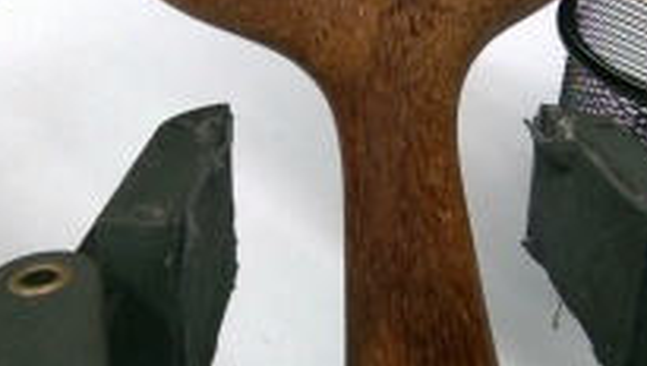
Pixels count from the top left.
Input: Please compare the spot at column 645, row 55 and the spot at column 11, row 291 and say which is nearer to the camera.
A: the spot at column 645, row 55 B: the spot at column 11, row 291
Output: B
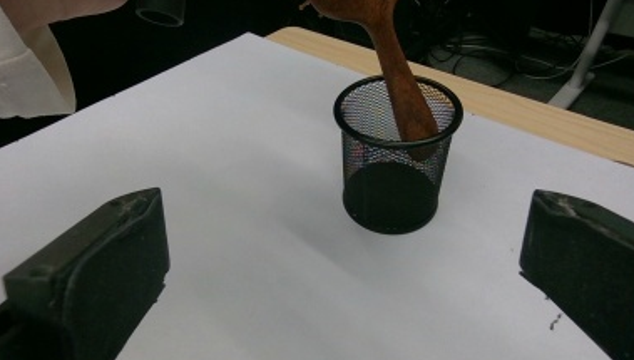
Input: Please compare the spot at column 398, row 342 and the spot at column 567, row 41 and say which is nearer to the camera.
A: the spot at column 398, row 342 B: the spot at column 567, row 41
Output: A
